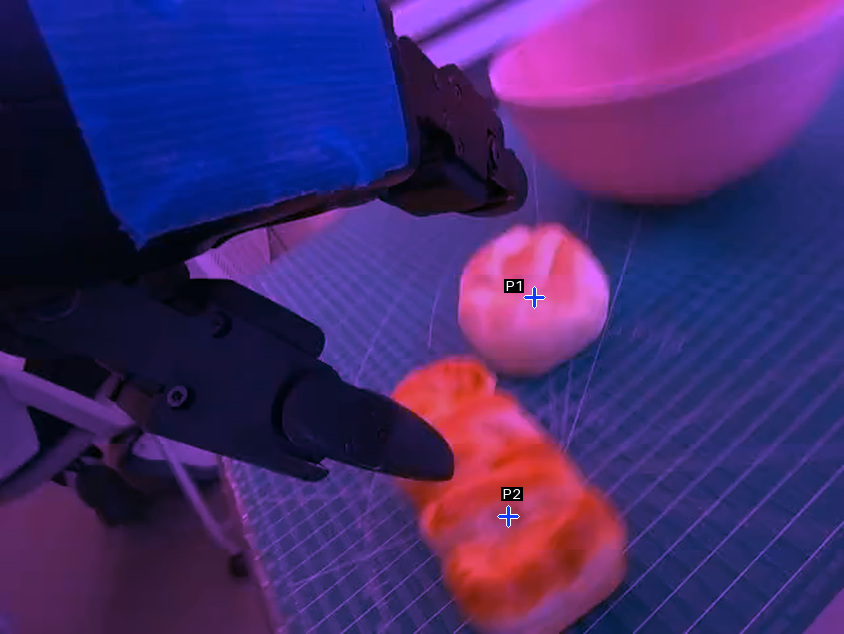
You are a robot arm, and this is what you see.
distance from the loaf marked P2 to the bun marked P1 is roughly 112 millimetres
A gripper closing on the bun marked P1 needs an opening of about 76 millimetres.
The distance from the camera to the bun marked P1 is 246 millimetres.
